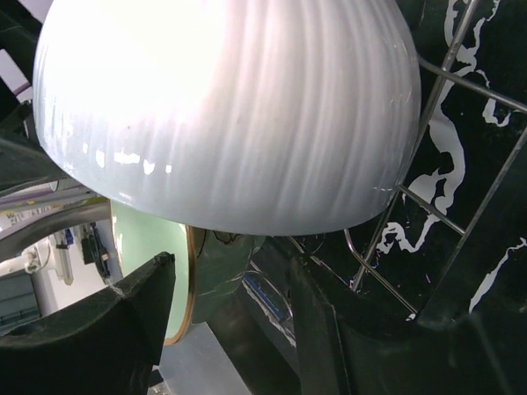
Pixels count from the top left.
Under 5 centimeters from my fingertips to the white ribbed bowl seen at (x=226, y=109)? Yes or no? No
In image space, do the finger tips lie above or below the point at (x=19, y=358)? Above
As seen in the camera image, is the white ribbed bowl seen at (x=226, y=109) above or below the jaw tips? Above
